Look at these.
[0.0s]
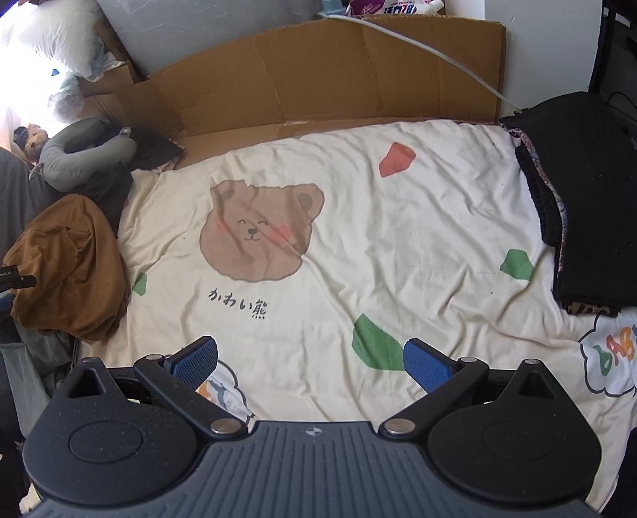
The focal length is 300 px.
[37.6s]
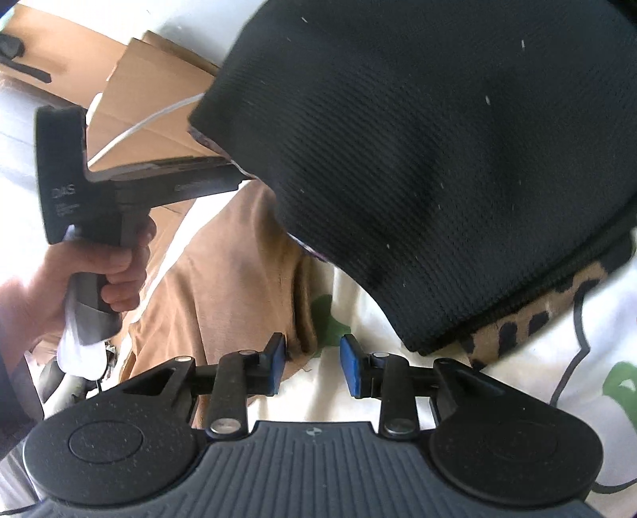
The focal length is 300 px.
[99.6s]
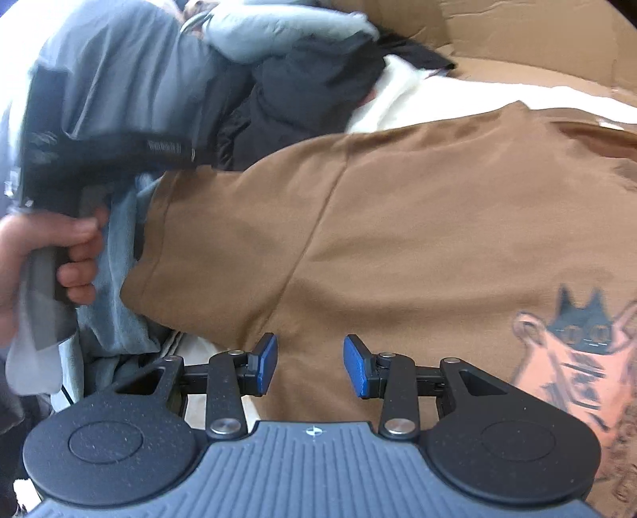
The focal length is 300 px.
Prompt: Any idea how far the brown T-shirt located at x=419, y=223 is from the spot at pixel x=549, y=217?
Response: Estimated: 0.098m.

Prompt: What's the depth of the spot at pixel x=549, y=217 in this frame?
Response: The spot at pixel x=549, y=217 sits about 0.154m away.

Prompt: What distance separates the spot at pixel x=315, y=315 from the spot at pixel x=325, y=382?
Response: About 0.046m.

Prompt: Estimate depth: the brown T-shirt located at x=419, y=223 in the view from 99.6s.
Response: The depth is 0.200m.

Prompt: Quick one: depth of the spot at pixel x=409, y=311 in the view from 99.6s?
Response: Around 0.170m.

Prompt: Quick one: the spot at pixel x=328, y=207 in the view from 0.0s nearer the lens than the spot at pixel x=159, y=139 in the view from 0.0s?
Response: Yes.

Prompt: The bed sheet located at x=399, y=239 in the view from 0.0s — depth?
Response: The bed sheet located at x=399, y=239 in the view from 0.0s sits about 0.379m away.

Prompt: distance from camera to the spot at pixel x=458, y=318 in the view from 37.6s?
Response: Roughly 0.100m.

